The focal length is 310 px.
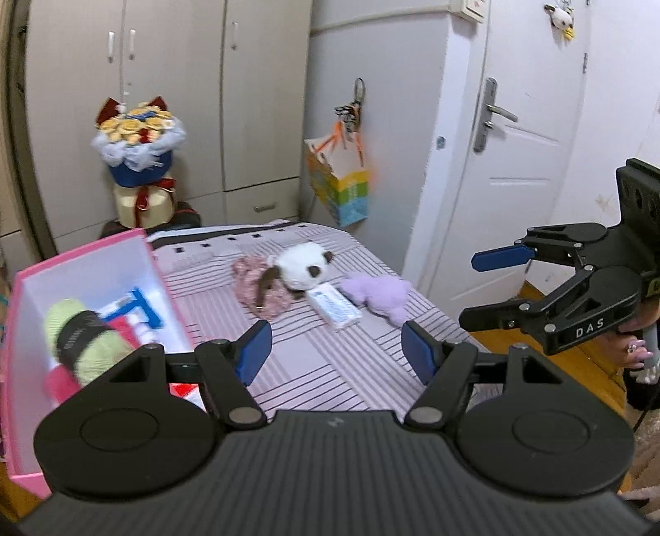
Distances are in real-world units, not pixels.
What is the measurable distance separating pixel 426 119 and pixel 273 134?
25.50 inches

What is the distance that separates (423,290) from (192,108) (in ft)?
3.287

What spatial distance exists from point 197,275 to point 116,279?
14.1 cm

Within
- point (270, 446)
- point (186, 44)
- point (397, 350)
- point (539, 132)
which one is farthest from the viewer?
point (539, 132)

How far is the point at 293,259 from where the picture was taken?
42.2 centimetres

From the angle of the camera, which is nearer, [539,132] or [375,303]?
[375,303]

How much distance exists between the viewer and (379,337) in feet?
1.317

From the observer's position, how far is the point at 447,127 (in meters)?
0.695

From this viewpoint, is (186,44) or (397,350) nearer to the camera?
(397,350)

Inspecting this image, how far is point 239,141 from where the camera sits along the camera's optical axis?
3.460 feet

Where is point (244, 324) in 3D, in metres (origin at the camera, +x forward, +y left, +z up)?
(0.395, 0.119, -0.093)

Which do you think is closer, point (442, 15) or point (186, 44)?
point (442, 15)

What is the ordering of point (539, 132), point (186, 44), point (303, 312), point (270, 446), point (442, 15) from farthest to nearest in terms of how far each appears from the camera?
point (539, 132) > point (186, 44) > point (442, 15) > point (303, 312) > point (270, 446)

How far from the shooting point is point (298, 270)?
16.43 inches

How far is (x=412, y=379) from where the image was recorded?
1.131 ft

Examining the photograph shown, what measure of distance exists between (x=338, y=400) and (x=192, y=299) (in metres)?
0.252

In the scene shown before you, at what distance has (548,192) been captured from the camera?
3.709ft

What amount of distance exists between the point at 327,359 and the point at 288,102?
1.036 metres

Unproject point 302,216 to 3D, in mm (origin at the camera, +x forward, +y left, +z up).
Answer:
(1423, 142, 177)

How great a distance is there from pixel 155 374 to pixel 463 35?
0.837 m

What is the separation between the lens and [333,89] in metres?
1.001

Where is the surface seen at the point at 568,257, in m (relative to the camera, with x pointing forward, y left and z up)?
(0.196, -0.190, -0.002)

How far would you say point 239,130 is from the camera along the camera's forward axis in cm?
103.2
